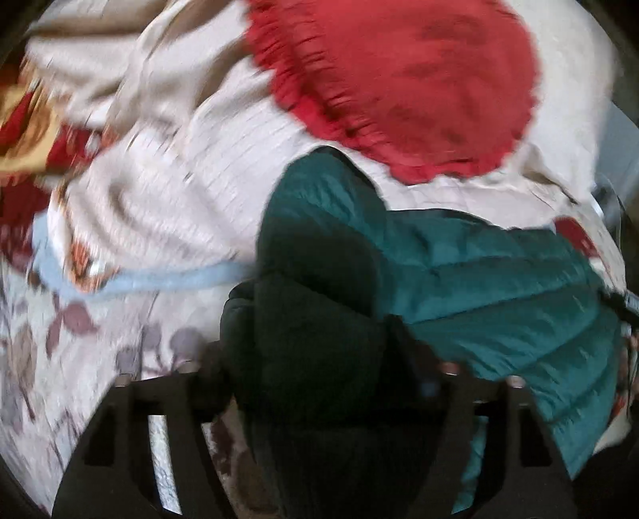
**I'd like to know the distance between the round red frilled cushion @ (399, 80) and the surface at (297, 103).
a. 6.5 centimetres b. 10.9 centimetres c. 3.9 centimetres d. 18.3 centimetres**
b. 10.9 centimetres

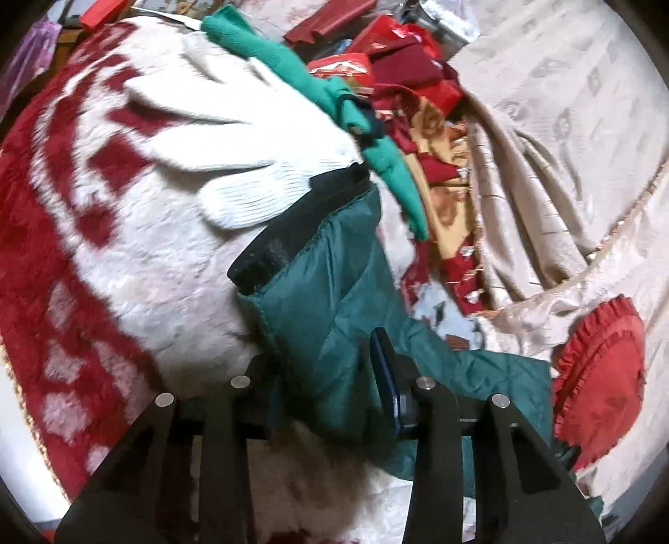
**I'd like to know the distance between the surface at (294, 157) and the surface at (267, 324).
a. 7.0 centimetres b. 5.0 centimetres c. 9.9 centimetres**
c. 9.9 centimetres

